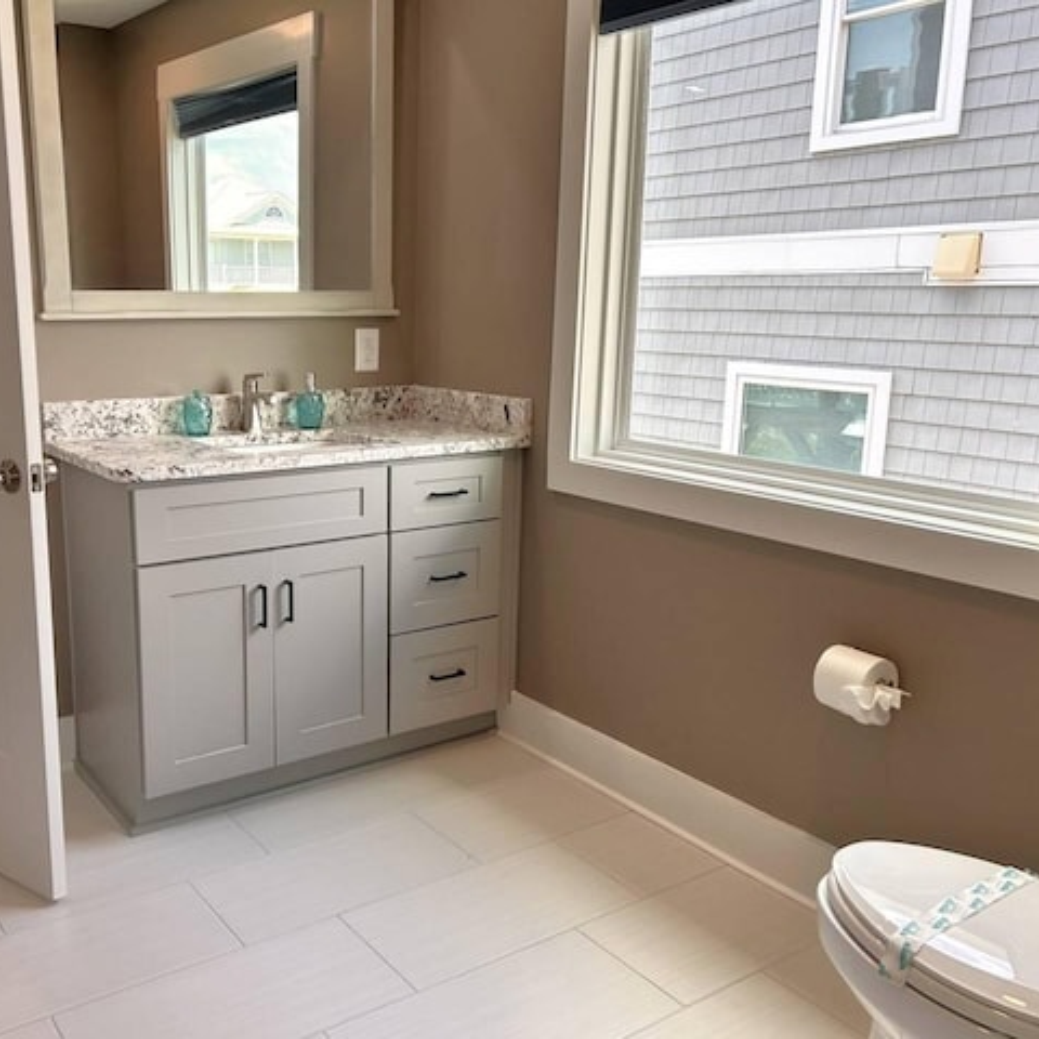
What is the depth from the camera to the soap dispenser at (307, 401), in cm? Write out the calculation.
Opposite edges: (309, 372), (308, 430)
Real size across the view ≈ 16.2 cm
Apparent size = √((309 − 308)² + (430 − 372)²) = 58 px
Focal length ≈ 1040 px
Depth = focal length × real size ÷ apparent size = 1040 × 16.2 ÷ 58 = 290.5 cm
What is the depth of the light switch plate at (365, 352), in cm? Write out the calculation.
Opposite edges: (366, 327), (366, 372)
Real size across the view ≈ 13.4 cm
Apparent size = 372 − 327 = 45 px
Depth = focal length × real size ÷ apparent size = 1040 × 13.4 ÷ 45 = 309.7 cm
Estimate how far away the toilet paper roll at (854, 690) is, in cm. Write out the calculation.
Opposite edges: (814, 666), (902, 704)
Real size across the view ≈ 18.3 cm
Apparent size = √((902 − 814)² + (704 − 666)²) = 96 px
Depth = focal length × real size ÷ apparent size = 1040 × 18.3 ÷ 96 = 198.2 cm
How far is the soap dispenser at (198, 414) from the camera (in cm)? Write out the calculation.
Opposite edges: (196, 390), (196, 437)
Real size across the view ≈ 12.4 cm
Apparent size = 437 − 390 = 47 px
Depth = focal length × real size ÷ apparent size = 1040 × 12.4 ÷ 47 = 274.4 cm
